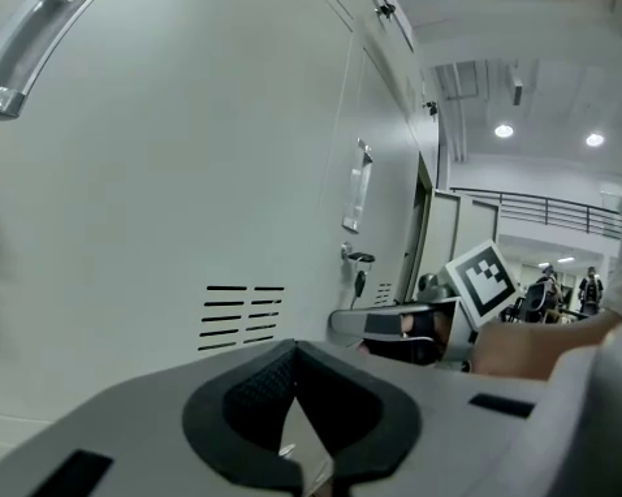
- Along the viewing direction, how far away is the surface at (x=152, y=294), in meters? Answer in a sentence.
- In this image, the depth of the surface at (x=152, y=294) is roughly 0.086 meters.
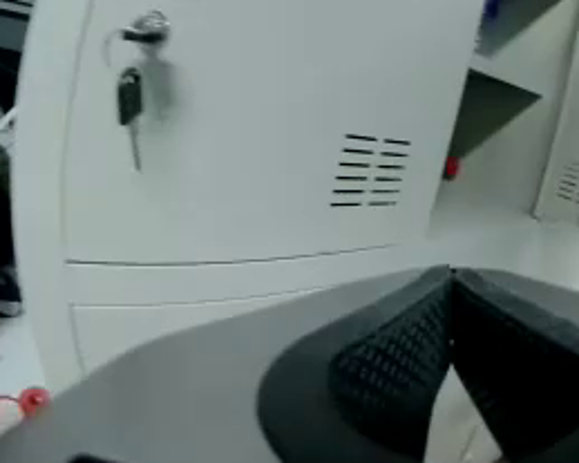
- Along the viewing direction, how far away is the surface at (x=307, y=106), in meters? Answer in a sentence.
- In this image, the depth of the surface at (x=307, y=106) is roughly 0.223 meters.
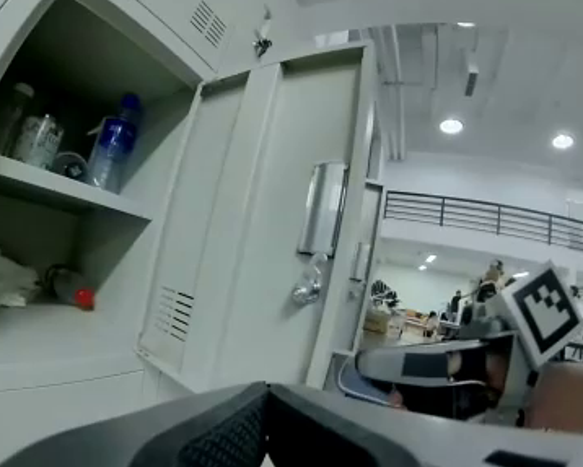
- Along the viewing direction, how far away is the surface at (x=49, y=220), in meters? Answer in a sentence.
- In this image, the depth of the surface at (x=49, y=220) is roughly 0.419 meters.
